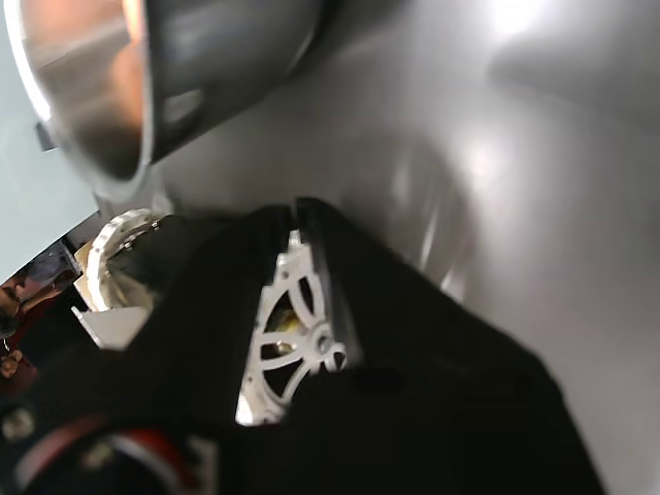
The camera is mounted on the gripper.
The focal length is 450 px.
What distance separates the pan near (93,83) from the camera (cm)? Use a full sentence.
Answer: The camera depth at the pan near (93,83) is 24.1cm.
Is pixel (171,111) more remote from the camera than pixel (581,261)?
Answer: nope
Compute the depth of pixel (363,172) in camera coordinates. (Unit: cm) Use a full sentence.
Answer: The distance from the camera to pixel (363,172) comes out to 22.3cm.
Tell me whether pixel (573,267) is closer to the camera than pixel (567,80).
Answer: nope
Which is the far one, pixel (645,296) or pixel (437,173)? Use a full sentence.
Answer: Of pixel (645,296) and pixel (437,173), the more distant from the viewpoint is pixel (437,173).
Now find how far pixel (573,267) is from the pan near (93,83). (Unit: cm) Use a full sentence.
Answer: A string stretched from the pan near (93,83) to pixel (573,267) would measure 29.2cm.
